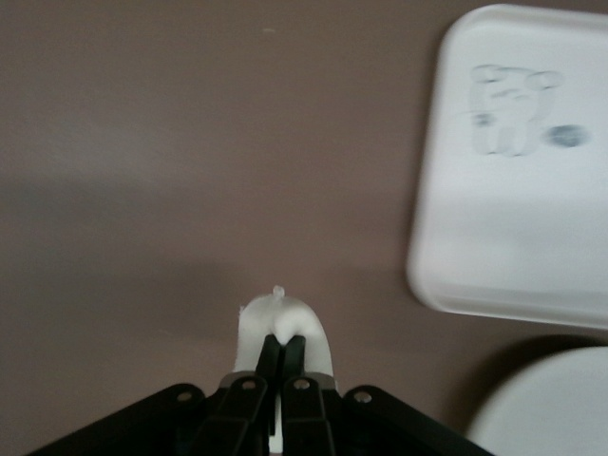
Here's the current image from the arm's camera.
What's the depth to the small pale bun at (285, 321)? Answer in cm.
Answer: Around 15.8 cm.
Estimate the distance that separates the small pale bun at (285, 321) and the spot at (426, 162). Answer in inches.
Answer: Around 6.9 in, point to point.
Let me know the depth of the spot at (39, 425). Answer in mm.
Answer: 295 mm or so.
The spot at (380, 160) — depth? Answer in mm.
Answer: I'd say 274 mm.
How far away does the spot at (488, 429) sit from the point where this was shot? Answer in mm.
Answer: Its depth is about 289 mm.
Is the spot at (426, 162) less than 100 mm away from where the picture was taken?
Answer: no
